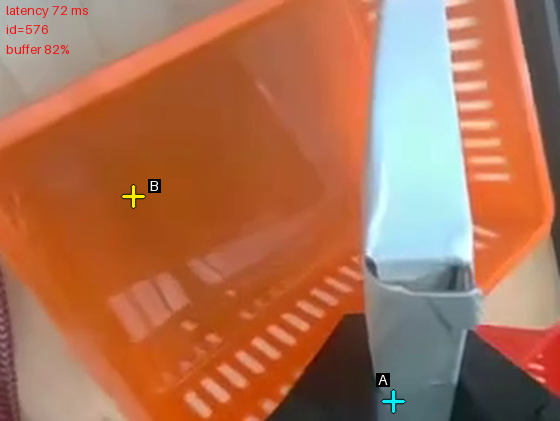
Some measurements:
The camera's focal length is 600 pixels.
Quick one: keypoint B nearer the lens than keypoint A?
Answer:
nope
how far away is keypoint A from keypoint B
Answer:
12.2 centimetres
